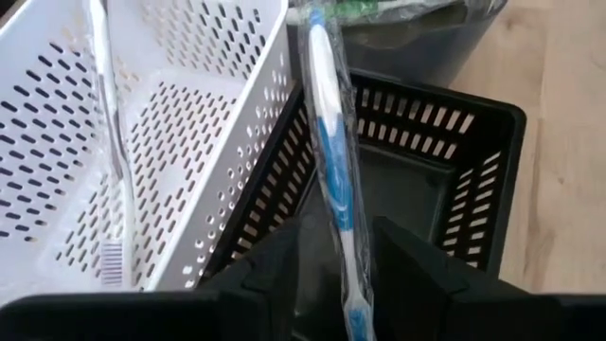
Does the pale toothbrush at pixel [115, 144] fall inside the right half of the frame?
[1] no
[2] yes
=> [1] no
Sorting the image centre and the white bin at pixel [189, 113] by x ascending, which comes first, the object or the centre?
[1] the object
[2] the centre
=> [1] the object
